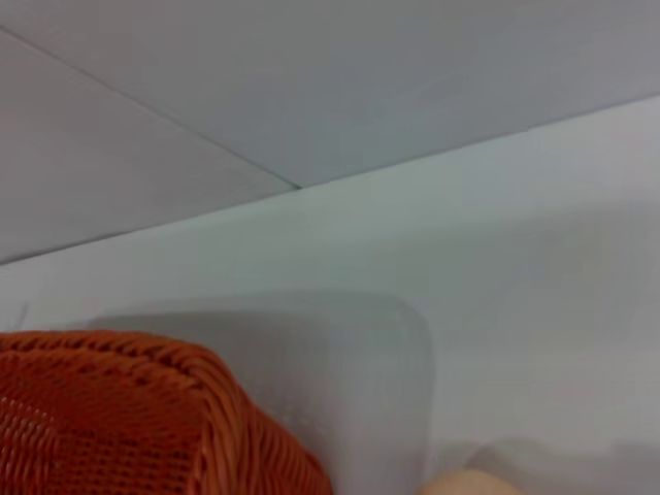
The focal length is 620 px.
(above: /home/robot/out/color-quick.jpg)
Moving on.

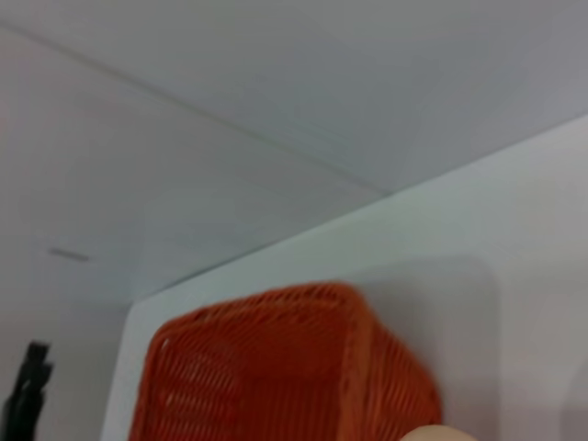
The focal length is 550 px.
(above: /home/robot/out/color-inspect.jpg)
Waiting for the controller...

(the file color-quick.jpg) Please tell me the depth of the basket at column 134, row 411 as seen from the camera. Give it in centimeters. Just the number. 30.4
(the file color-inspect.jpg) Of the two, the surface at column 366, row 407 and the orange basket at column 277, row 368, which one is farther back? orange basket at column 277, row 368
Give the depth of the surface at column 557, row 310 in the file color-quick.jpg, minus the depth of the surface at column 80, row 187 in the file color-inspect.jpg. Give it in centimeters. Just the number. -24.7
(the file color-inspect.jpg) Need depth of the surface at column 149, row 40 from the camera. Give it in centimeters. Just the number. 29.4
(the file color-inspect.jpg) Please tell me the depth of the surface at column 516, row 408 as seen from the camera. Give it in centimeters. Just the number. 29.5
